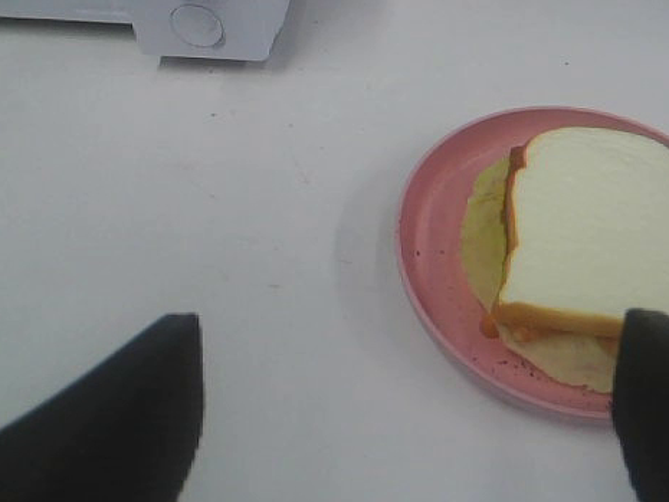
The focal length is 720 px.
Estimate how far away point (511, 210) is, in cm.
38.8
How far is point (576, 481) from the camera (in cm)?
34.3
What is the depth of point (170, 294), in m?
0.410
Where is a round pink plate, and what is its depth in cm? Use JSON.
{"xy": [433, 203], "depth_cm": 44.3}
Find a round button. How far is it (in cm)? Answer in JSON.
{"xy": [194, 23], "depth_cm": 50.3}
